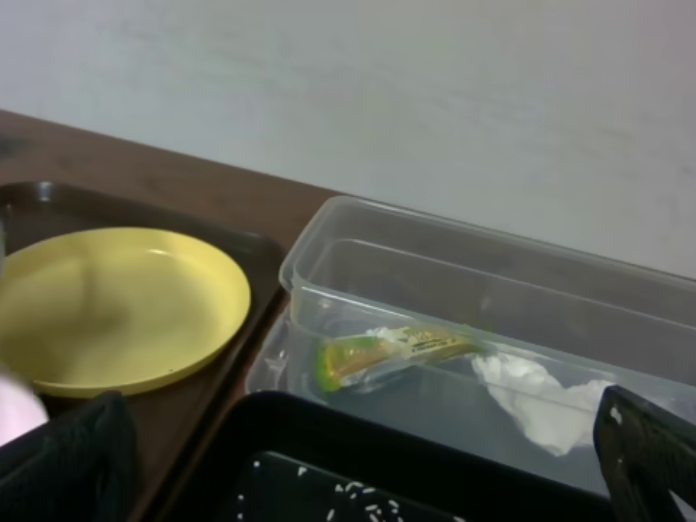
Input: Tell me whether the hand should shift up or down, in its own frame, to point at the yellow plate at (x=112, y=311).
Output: down
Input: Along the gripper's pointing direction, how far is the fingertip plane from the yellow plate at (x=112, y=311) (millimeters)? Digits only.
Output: 225
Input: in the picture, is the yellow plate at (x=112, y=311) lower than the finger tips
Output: no
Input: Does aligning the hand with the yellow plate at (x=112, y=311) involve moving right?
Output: no
